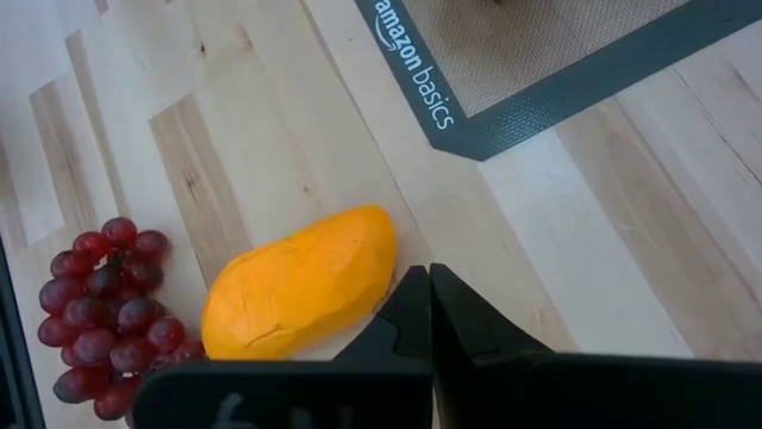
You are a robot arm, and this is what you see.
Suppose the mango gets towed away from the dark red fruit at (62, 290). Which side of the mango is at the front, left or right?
Right.
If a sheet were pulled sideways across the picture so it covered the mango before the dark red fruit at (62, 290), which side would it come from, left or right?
Right.
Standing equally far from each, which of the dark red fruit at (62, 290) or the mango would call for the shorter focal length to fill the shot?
The mango.
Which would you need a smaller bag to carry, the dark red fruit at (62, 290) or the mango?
The dark red fruit.
